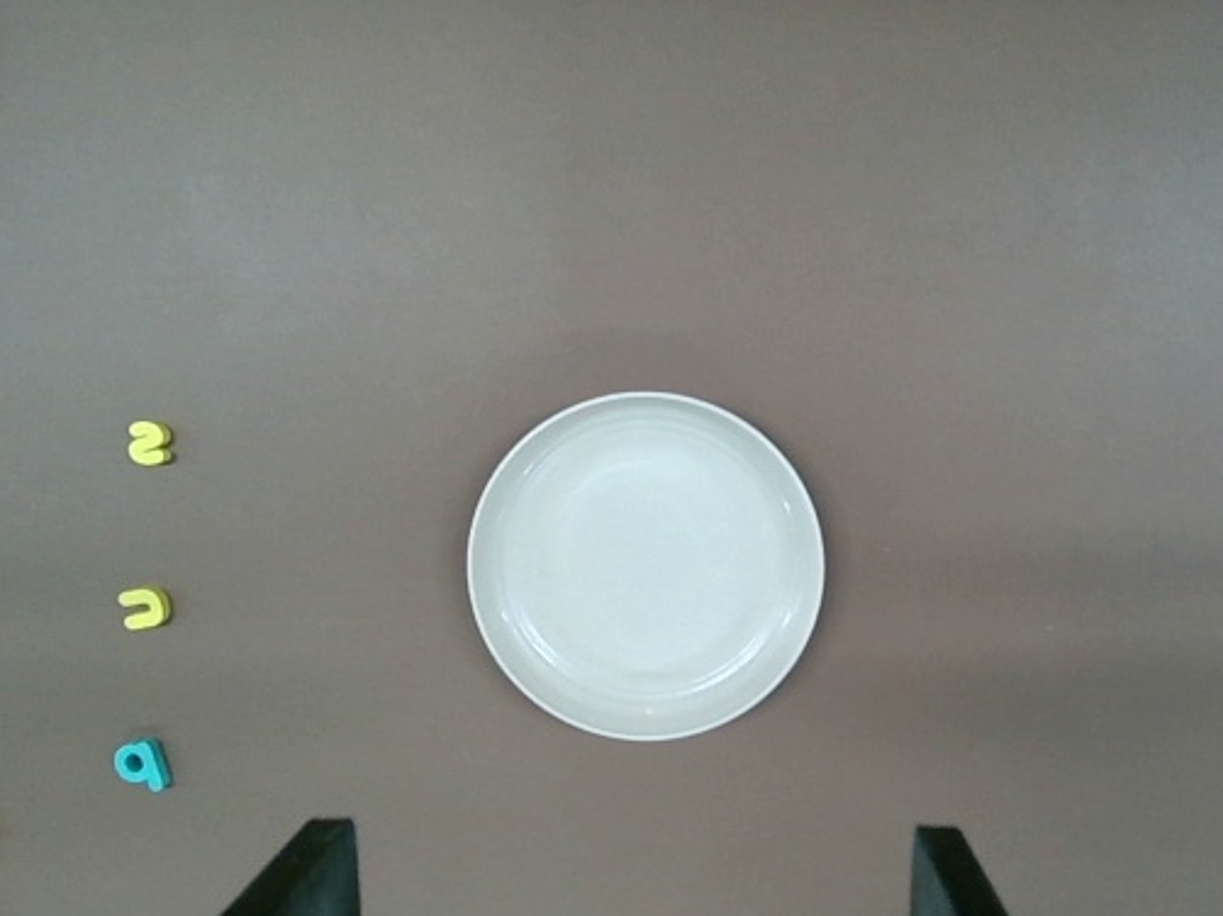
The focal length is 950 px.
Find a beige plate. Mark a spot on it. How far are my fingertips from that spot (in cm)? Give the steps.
Where the fingertips would meet: pixel (643, 846), depth ≈ 16.4 cm
Beige plate: pixel (646, 566), depth ≈ 54.3 cm
Forward = object depth - fingertip depth = 54.3 - 16.4 = 37.9 cm
Right of the fingertips ≈ -2.3 cm
Down from the fingertips ≈ -2.3 cm
Distance = √(forward² + right² + down²) = √(37.9² + (-2.3)² + (-2.3)²) = 38.0 cm
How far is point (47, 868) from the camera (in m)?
0.581
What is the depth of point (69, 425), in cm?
54.0
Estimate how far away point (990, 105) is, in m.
0.509
